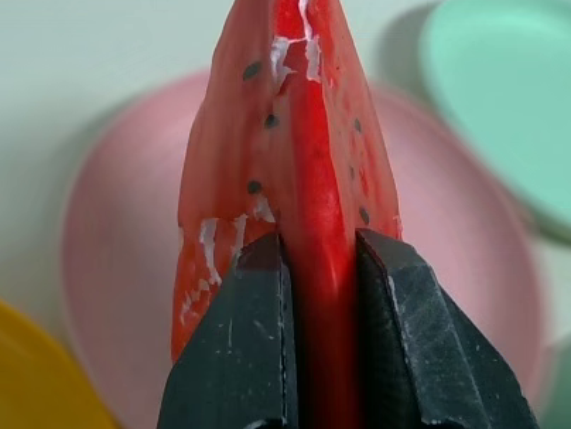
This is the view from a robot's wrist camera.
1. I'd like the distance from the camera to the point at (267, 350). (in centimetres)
In this image, the depth of the point at (267, 350) is roughly 6.5 cm.
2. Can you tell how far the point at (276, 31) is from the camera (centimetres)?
As far as I can tell, the point at (276, 31) is 9.8 cm from the camera.
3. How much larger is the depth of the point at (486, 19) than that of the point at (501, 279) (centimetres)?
Along the depth axis, the point at (486, 19) lies beyond the point at (501, 279) by 12.7 cm.
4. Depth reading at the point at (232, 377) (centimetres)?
Along the camera's viewing axis, the point at (232, 377) is 6.3 cm out.
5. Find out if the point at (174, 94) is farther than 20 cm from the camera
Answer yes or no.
Yes.
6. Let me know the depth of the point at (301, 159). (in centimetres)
The point at (301, 159) is at a depth of 8.5 cm.
